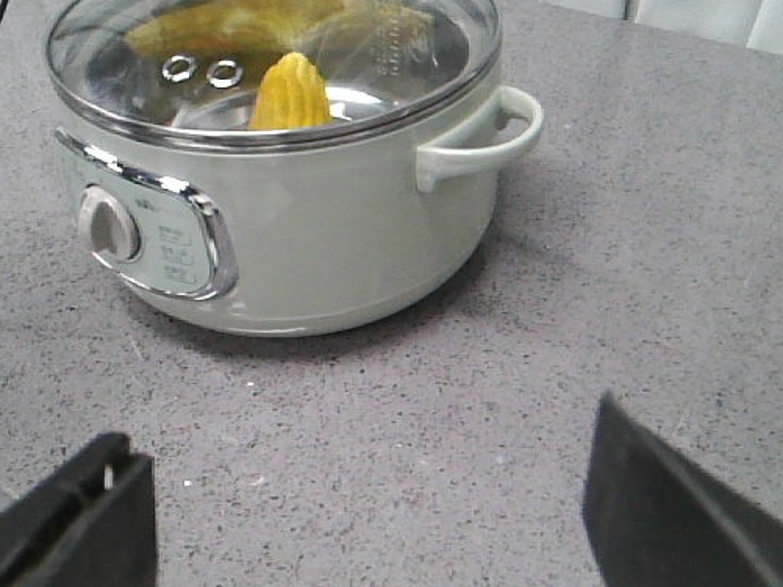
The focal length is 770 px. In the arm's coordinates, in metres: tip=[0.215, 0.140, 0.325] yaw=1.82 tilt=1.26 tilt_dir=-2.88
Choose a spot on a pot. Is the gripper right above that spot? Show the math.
Pot: pixel (308, 230)
Spot straight below the gripper: below the image
Error right in the image ≈ -0.030 m
Error up in the image ≈ 0.217 m
Image right, in the arm's axes = (cos(yaw), sin(yaw)) = (cos(1.82), sin(1.82)) = (-0.247, 0.969)
Image up, in the arm's axes = (-sin(yaw), cos(yaw)) = (-0.969, -0.247)
Move = error right · image right + error up · image up = -0.030 · (-0.247, 0.969) + 0.217 · (-0.969, -0.247) = (-0.203, -0.083) m
Target = tip + move = (0.215, 0.140) + (-0.203, -0.083) = (0.012, 0.057) m
Length of the move = √((-0.203)² + (-0.083)²) = 0.219 m
Lined up (within 0.02 m)? 0.219 ≥ 0.02, so no
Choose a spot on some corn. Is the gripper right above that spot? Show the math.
Corn: pixel (289, 102)
Spot straight below the gripper: below the image
Error right in the image ≈ -0.045 m
Error up in the image ≈ 0.334 m
Image right, in the arm's axes = (cos(yaw), sin(yaw)) = (cos(1.82), sin(1.82)) = (-0.247, 0.969)
Image up, in the arm's axes = (-sin(yaw), cos(yaw)) = (-0.969, -0.247)
Move = error right · image right + error up · image up = -0.045 · (-0.247, 0.969) + 0.334 · (-0.969, -0.247) = (-0.313, -0.126) m
Target = tip + move = (0.215, 0.140) + (-0.313, -0.126) = (-0.098, 0.014) m
Length of the move = √((-0.313)² + (-0.126)²) = 0.337 m
Lined up (within 0.02 m)? 0.337 ≥ 0.02, so no
